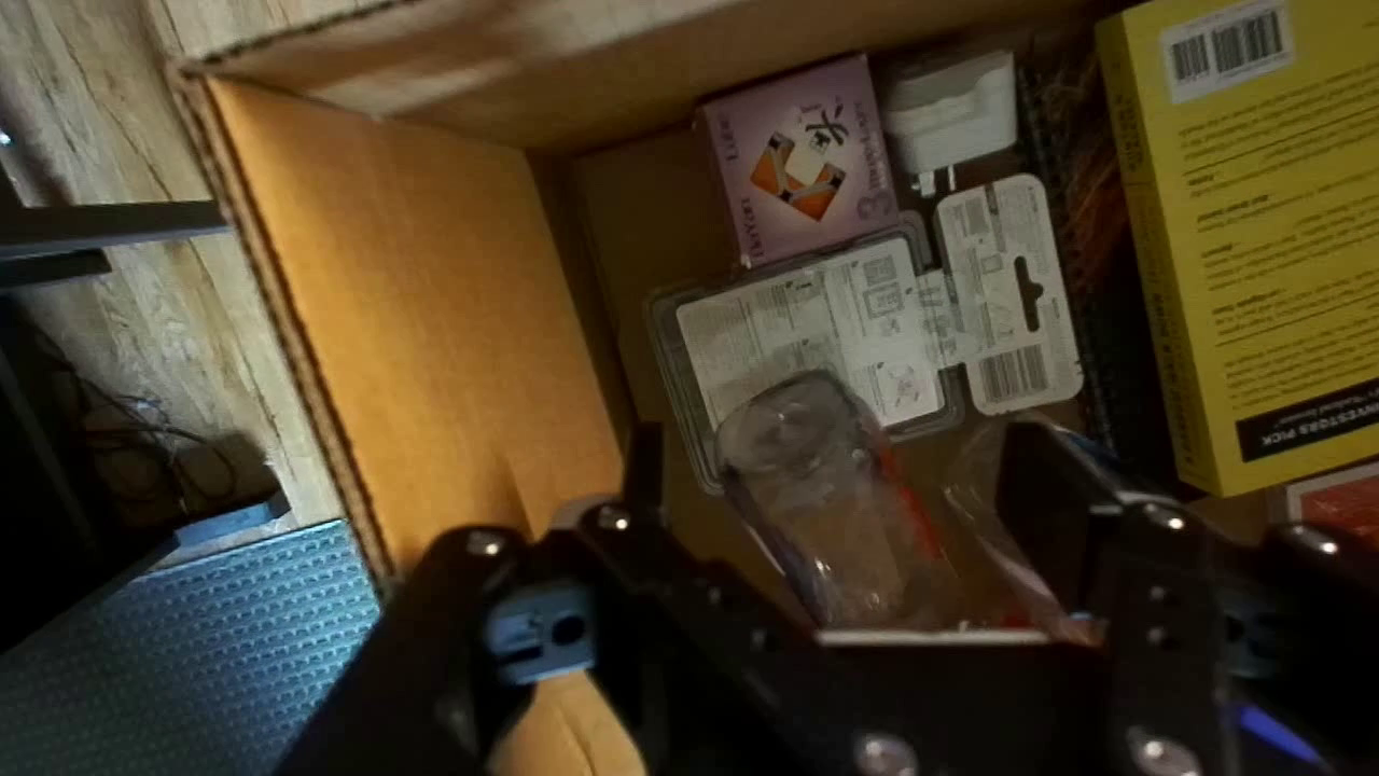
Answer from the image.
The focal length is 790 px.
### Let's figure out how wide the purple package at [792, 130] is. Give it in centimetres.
around 5.8 centimetres

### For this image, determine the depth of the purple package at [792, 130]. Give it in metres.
around 0.274 metres

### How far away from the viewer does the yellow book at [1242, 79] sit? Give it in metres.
around 0.286 metres

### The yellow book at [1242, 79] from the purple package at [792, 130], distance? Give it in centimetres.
around 16.6 centimetres

